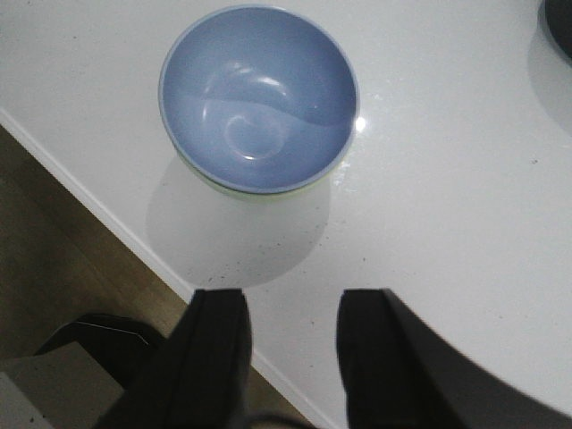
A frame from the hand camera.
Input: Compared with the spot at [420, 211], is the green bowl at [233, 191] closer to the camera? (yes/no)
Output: yes
